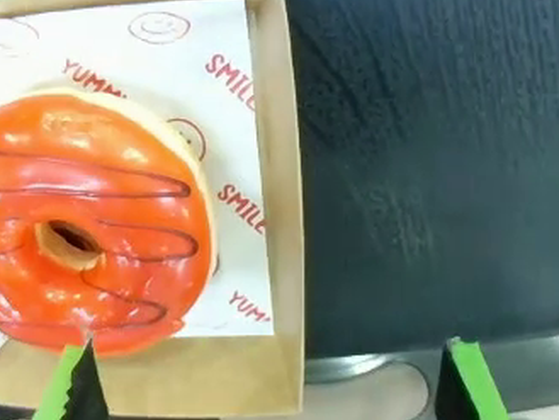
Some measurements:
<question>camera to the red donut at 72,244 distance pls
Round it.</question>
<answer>Approximately 19 centimeters.</answer>
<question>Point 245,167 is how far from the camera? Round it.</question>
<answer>Approximately 18 centimeters.</answer>
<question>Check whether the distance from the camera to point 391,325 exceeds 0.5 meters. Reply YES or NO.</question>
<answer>NO.</answer>
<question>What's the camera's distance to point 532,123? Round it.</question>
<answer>Approximately 20 centimeters.</answer>
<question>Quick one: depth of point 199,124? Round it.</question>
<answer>Approximately 18 centimeters.</answer>
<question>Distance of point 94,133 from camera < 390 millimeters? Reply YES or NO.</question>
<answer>YES.</answer>
